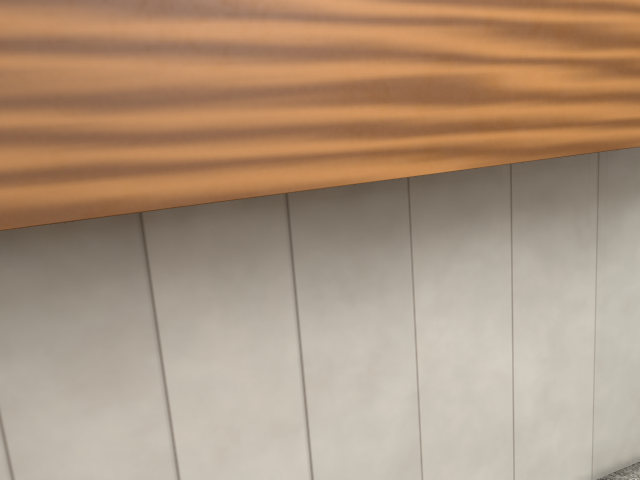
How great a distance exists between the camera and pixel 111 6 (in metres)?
0.69

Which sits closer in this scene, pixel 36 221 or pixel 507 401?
pixel 36 221

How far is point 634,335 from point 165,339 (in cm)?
138.3

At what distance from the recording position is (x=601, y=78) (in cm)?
102.1

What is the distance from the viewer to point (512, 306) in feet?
5.01

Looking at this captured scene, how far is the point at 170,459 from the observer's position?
1.22 metres

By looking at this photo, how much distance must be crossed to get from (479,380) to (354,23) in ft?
3.43

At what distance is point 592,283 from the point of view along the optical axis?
1633 millimetres

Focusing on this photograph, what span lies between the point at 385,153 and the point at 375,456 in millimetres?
867

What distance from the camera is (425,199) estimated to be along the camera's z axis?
136.7cm

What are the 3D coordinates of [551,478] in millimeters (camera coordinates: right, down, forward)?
(679, 699, 1695)

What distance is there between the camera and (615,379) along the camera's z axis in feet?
5.70

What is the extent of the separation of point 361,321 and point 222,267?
362mm

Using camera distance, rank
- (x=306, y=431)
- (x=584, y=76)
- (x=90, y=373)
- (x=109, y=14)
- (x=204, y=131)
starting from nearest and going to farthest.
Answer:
(x=109, y=14)
(x=204, y=131)
(x=584, y=76)
(x=90, y=373)
(x=306, y=431)

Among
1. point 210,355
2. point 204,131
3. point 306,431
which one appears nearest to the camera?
point 204,131

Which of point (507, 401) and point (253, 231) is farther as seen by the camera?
point (507, 401)

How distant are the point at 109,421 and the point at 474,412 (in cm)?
91.8

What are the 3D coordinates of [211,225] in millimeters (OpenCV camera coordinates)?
(-220, -29, 1173)

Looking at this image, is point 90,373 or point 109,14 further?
point 90,373

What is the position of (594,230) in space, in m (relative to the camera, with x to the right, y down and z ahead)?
(0.761, -0.026, 1.603)

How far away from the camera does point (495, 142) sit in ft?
3.12

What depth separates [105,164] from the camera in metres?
0.72

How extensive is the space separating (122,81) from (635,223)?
4.921ft
